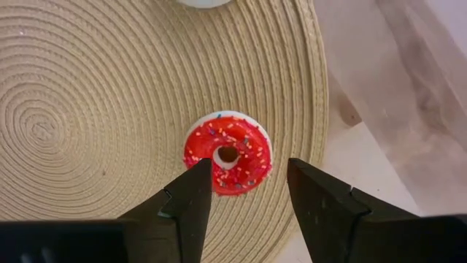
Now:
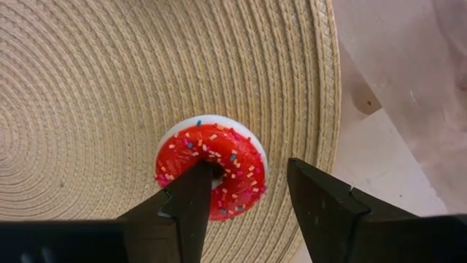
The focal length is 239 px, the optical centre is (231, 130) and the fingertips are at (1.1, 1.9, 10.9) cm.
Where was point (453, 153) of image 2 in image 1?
[417, 157]
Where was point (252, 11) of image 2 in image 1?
[259, 33]
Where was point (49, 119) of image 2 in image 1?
[96, 119]
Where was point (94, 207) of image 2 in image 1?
[130, 191]
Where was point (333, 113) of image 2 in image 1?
[322, 110]
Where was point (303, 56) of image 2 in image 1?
[298, 66]
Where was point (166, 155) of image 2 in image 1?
[193, 141]
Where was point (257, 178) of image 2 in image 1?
[264, 157]
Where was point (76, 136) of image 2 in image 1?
[118, 132]
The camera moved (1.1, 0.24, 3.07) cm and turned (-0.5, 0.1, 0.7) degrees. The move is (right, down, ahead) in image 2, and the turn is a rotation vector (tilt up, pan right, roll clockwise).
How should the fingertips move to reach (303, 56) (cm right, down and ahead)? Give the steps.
In image 1: (298, 66)
Lens distortion: small
With the camera's turn undone = (298, 66) rotated by (0.5, -0.1, -0.7) degrees = (297, 63)
Shift in y = 63 − 56 = 7 px, too small to triangulate
Depth by eye ≈ 9.8 cm
Right of the camera = (x − centre x) × depth / focal length = (303 − 231) × 9.8 / 239 = 3.0 cm
Down from the camera = (y − centre y) × depth / focal length = (56 − 130) × 9.8 / 239 = -3.0 cm
From the fingertips = (right, down, depth) − fingertips = (3.0, -3.0, 9.8) − (1.1, 1.9, 10.9) = (1.9, -4.9, -1.1) cm
Would the fingertips close on that exact spot? no
